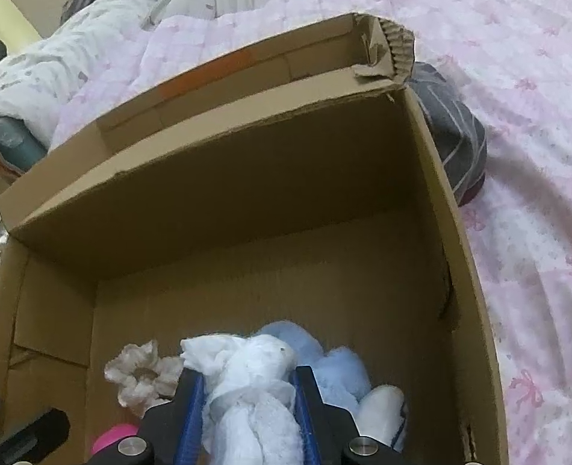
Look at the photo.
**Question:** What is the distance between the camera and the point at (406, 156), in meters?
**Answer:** 0.191

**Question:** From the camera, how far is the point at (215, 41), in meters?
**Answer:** 0.699

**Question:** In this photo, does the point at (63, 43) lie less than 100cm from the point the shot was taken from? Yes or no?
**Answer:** Yes

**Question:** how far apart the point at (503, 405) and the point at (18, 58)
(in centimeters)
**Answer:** 97.9

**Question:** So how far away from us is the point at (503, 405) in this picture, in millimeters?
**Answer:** 89

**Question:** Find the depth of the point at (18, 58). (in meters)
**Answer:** 0.624

